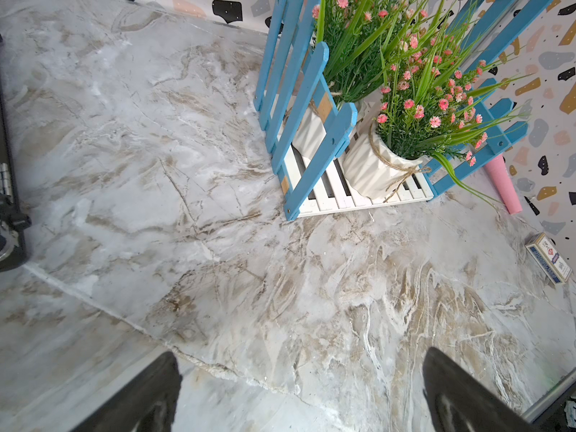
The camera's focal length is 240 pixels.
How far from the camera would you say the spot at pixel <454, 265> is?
15.3 in
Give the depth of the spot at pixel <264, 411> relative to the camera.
9.0 in
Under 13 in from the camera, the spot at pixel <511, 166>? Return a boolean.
False
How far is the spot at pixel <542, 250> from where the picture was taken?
18.2 in
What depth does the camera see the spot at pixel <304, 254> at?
12.3 in
